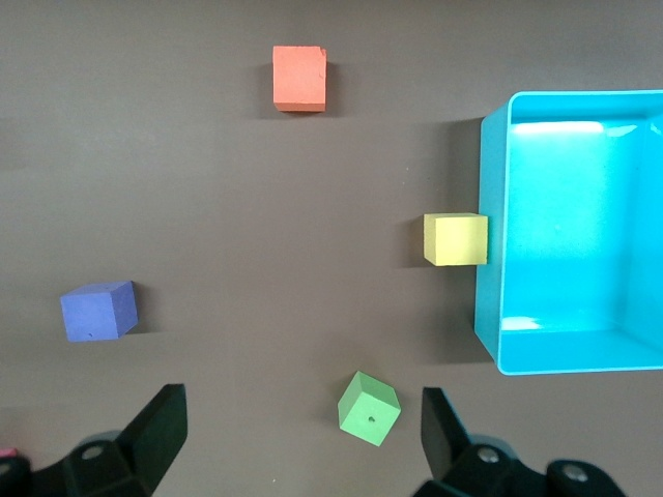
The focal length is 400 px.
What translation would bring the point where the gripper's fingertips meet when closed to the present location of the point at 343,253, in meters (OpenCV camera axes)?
(0.023, -0.056, 0.388)

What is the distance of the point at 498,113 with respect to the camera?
1.521ft

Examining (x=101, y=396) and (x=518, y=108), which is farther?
(x=101, y=396)

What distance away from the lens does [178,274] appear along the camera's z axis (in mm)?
549

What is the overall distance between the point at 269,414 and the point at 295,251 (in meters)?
0.249

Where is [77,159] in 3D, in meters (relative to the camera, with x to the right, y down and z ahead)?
(-0.335, -0.118, 0.518)

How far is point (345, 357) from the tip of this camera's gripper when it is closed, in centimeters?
42.6

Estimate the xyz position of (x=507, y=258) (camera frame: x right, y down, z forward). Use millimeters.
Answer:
(242, 11, 559)

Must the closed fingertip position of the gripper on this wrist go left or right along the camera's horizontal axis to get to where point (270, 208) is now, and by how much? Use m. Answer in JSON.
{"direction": "left", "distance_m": 0.074}

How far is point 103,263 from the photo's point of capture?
54.3 centimetres

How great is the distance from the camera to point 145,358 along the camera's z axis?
1.866ft

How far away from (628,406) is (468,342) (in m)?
0.276

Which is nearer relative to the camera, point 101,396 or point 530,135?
point 530,135

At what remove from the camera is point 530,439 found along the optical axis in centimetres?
61.0

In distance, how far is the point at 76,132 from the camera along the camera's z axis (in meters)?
0.512

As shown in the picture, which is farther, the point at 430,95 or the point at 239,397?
the point at 239,397

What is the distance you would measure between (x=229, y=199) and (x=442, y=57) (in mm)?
333

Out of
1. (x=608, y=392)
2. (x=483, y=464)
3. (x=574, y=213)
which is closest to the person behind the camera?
(x=483, y=464)

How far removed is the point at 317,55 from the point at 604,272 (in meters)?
0.490

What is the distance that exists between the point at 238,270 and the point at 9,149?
33.1cm

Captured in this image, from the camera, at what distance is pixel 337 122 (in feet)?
1.710

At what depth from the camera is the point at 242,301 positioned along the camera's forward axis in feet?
1.832

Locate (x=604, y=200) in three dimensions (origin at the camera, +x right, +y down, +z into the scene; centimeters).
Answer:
(37.3, -6.9, 54.8)

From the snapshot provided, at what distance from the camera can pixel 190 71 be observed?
1.655 feet

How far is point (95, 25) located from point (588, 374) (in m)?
0.828

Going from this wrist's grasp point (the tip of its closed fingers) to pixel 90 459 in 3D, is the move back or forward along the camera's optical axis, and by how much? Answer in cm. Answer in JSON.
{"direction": "back", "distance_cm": 6.2}

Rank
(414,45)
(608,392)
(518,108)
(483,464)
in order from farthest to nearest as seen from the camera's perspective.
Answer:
1. (608,392)
2. (414,45)
3. (518,108)
4. (483,464)
